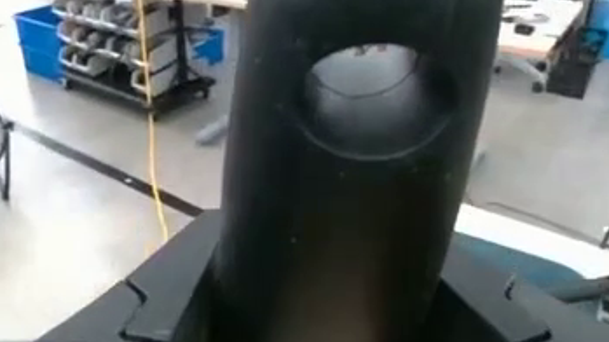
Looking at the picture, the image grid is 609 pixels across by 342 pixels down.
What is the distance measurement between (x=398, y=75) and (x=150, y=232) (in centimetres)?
232.9

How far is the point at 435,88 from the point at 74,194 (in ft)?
8.775

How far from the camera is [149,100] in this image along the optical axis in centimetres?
297.5

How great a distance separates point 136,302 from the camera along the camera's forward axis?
68 millimetres

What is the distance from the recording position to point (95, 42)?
319.6 cm

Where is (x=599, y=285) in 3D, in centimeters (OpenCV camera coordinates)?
(29.4, 11.4, 60.0)

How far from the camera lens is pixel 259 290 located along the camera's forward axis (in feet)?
0.245

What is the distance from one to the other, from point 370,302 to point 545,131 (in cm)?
335.3

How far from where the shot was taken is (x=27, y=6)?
190.28 inches

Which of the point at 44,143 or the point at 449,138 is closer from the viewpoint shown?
the point at 449,138

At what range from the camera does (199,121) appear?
10.520 ft

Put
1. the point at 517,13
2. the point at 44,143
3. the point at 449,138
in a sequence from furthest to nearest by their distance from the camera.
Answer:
the point at 44,143, the point at 517,13, the point at 449,138

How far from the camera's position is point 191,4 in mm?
3155

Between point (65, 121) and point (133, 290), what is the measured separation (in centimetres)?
335.2

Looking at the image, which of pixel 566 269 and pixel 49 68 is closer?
pixel 566 269

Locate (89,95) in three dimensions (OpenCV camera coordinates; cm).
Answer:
(-136.2, -48.0, 345.1)

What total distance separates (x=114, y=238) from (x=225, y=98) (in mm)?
1452

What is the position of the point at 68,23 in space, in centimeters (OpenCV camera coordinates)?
(-144.2, -90.1, 329.3)

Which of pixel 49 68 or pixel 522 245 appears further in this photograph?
pixel 49 68

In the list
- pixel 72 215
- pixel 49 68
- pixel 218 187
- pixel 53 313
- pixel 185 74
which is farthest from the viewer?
pixel 49 68

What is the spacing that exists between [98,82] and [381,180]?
351.9 centimetres

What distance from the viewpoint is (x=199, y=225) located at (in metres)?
0.096

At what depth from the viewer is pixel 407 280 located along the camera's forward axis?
0.074 m
